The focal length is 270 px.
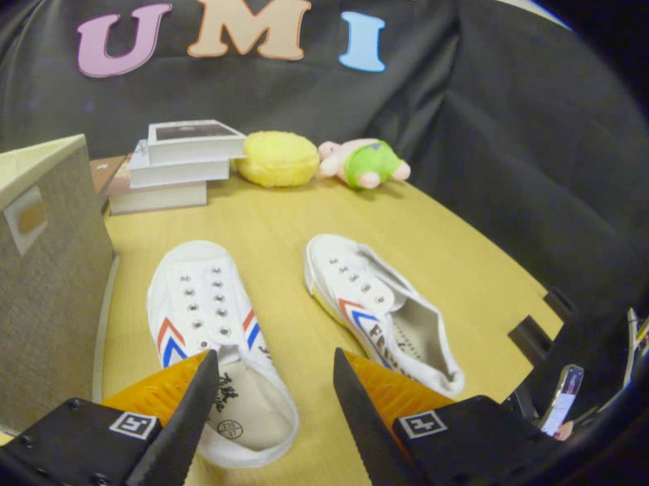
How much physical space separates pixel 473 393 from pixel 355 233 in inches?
12.60

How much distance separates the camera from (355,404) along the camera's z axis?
0.320ft

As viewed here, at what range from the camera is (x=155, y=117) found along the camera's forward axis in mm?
645

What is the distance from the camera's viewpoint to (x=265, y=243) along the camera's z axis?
0.367m

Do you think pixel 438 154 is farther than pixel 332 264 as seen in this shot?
Yes

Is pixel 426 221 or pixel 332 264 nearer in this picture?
pixel 332 264

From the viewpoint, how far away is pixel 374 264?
256mm

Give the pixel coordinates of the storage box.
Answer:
(22, 298)

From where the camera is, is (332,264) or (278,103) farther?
(278,103)

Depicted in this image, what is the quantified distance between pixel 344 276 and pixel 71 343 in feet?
0.766

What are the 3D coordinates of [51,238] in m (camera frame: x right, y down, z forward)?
(-0.178, -0.005, 0.111)

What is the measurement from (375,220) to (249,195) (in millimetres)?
234

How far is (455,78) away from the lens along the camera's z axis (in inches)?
34.68

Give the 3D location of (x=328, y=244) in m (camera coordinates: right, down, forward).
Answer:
(0.005, 0.002, 0.291)

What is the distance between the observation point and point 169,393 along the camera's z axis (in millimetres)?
82

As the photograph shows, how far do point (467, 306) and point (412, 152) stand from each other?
0.913 m

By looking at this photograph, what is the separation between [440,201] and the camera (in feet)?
3.734

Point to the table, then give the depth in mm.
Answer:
(278, 223), 419 mm

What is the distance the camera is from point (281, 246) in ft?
1.209
